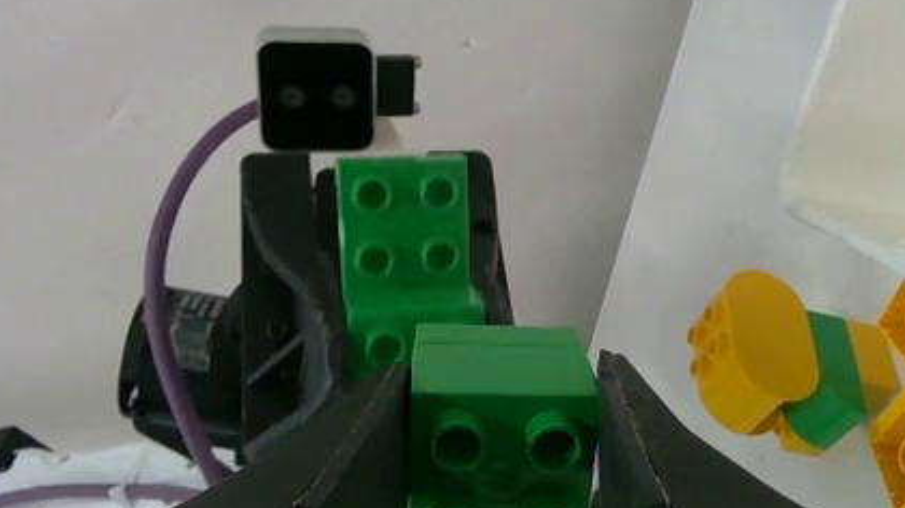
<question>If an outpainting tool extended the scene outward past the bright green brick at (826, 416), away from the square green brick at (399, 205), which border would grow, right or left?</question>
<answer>right</answer>
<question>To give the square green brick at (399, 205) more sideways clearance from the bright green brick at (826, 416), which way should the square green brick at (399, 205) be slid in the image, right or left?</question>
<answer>left</answer>
